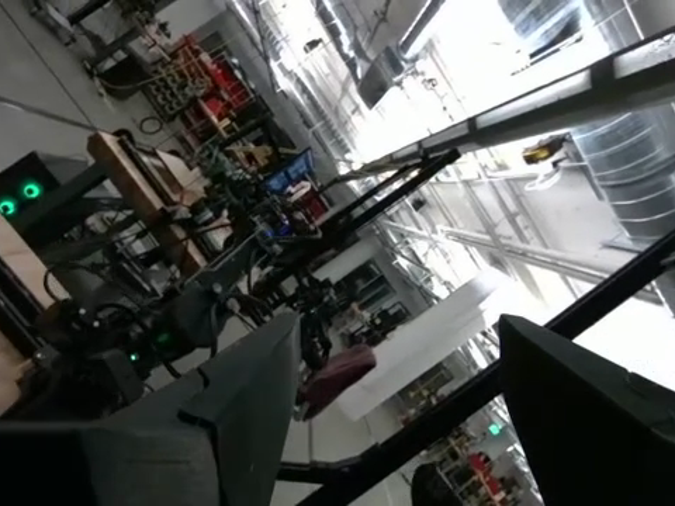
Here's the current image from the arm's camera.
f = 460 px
How far off is the point at <215, 286> from whoever took this picture?
[1] 81 cm [2] 56 cm [3] 170 cm [4] 117 cm
-> [2]
Next: depth of the point at <329, 75> minus depth of the point at <134, 259>.
[1] 535 cm [2] 1139 cm [3] 251 cm
-> [3]
Distance of the point at <461, 331> from the lens?
[1] 450 cm [2] 790 cm
-> [1]
What distance separates the point at <227, 73> from the camera?
[1] 301 cm [2] 521 cm
-> [2]
